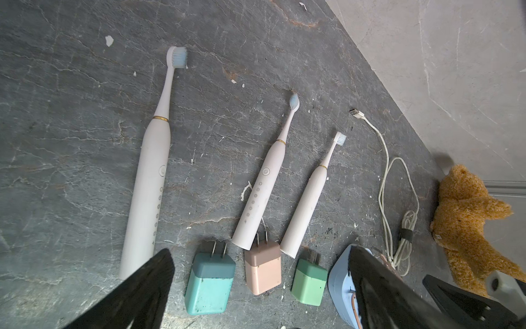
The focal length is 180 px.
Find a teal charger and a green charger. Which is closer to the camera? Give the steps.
Teal charger: pixel (212, 271), depth ≈ 18.8 cm
Green charger: pixel (311, 274), depth ≈ 25.2 cm
Depths: 18.8 < 25.2
Closer to the camera: teal charger
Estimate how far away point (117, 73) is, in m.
0.182
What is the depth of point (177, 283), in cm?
19.5
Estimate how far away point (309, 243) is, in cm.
29.0
